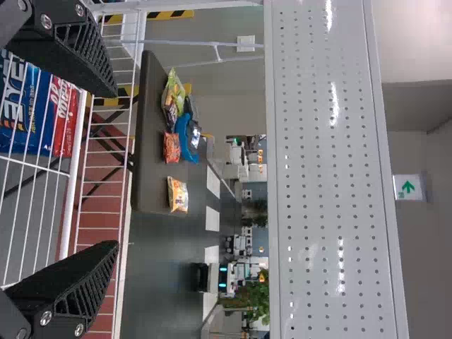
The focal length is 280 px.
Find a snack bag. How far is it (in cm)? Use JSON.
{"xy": [178, 193], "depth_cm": 153.1}
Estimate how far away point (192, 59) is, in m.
1.829
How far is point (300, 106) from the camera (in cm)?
46.8
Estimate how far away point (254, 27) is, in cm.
186.4
